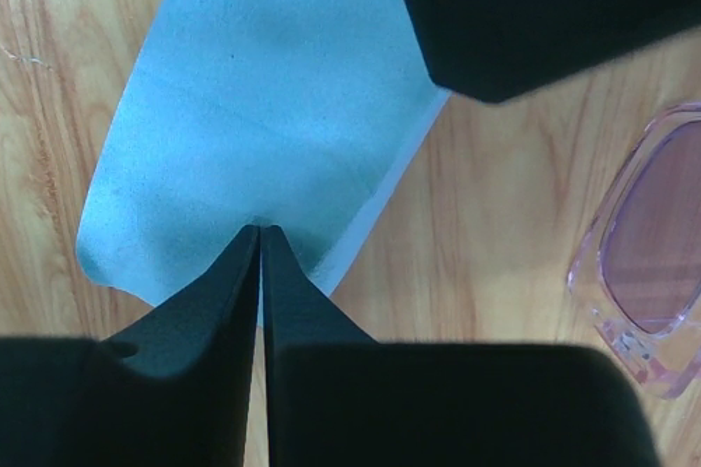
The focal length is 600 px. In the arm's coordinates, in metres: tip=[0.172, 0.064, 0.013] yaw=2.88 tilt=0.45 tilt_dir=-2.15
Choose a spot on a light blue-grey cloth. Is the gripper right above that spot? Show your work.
Light blue-grey cloth: at (283, 101)
Going straight down, the gripper lands at: (258, 231)
Gap right in the image ≈ 0.006 m
Gap up in the image ≈ 0.036 m
Image right, in the arm's axes = (cos(yaw), sin(yaw)) = (cos(2.88), sin(2.88)) = (-0.966, 0.259)
Image up, in the arm's axes = (-sin(yaw), cos(yaw)) = (-0.259, -0.966)
Move = gap right × image right + gap up × image up = 0.006 × (-0.966, 0.259) + 0.036 × (-0.259, -0.966) = (-0.015, -0.033) m
Target = tip + move = (0.172, 0.064) + (-0.015, -0.033) = (0.157, 0.031) m
Length of the move = √((-0.015)² + (-0.033)²) = 0.036 m
Lined up (within 0.02 m)? 0.036 ≥ 0.02, so no
